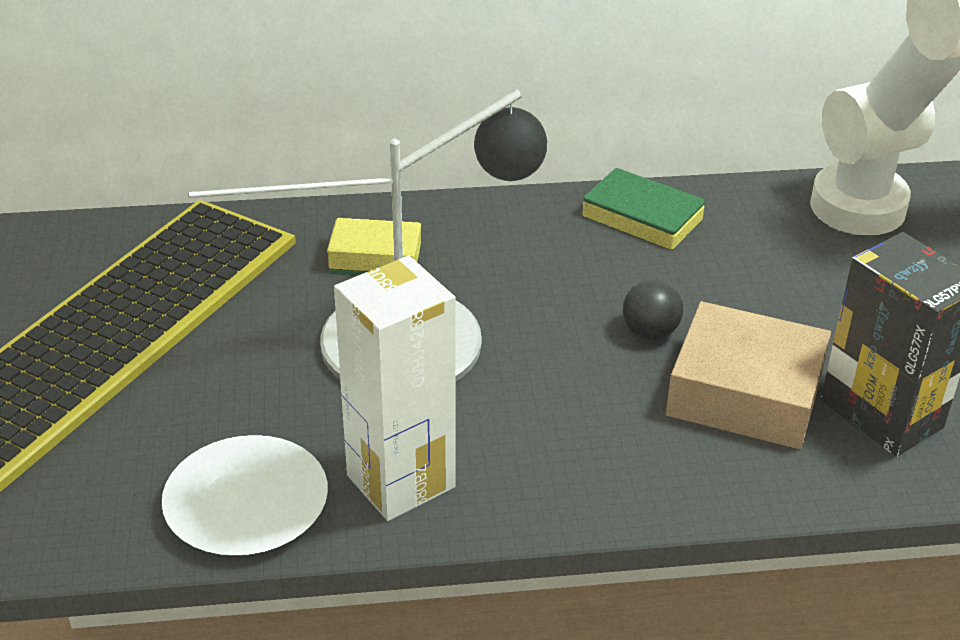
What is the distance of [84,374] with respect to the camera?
4.271 feet

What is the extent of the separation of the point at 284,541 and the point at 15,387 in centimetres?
32.5

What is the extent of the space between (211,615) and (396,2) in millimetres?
1113

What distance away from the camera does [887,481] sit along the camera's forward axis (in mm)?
1229

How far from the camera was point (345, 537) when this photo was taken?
1.171 meters

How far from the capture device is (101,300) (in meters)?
1.388

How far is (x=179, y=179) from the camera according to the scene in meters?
1.729

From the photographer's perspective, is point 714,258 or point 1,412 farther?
point 714,258

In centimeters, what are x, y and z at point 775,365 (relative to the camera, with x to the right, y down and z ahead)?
(26.9, 4.1, 127.0)

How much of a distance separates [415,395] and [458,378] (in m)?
0.205

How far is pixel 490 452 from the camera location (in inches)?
49.28

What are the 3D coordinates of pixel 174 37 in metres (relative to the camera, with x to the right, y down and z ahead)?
(-0.352, -0.326, 1.608)

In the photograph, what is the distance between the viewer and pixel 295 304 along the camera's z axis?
1.413 m

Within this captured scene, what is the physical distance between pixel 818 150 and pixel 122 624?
4.303 feet

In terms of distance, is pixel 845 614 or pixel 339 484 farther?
pixel 845 614

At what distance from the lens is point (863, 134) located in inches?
56.57

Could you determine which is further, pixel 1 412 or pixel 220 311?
pixel 220 311
